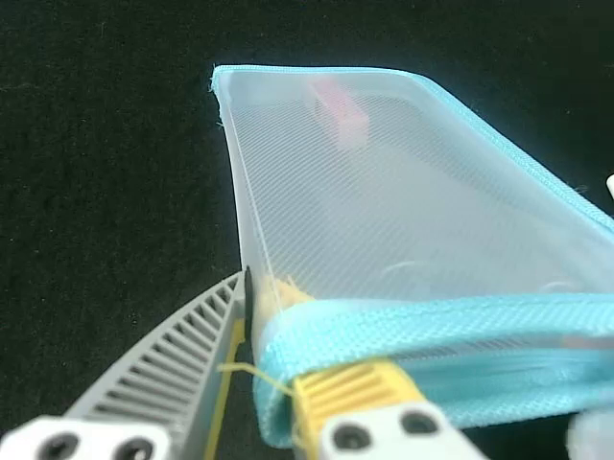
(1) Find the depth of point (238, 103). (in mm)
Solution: about 271 mm
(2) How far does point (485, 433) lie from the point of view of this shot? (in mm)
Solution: about 207 mm
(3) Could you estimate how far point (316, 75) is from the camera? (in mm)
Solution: about 287 mm
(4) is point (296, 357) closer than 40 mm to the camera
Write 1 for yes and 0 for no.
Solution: 0
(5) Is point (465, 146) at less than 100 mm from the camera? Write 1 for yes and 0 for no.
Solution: 0
